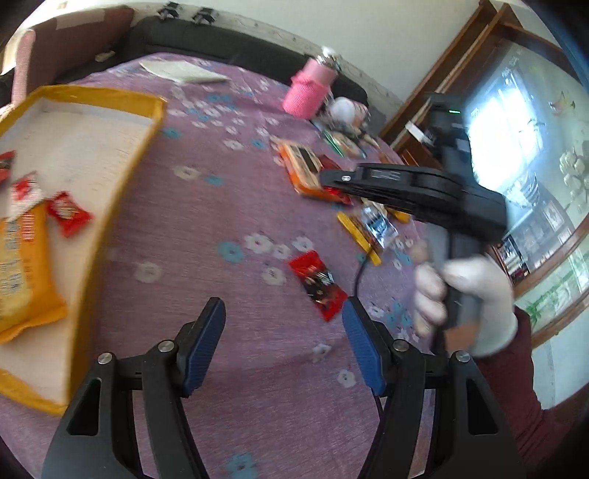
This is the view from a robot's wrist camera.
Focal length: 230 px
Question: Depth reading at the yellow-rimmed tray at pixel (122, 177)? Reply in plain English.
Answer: Maybe 12.7 centimeters.

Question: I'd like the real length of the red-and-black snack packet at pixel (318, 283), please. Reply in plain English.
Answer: Looks like 6.6 centimeters.

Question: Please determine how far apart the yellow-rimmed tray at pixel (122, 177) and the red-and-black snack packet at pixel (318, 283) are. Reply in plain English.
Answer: The distance is about 18.6 centimeters.

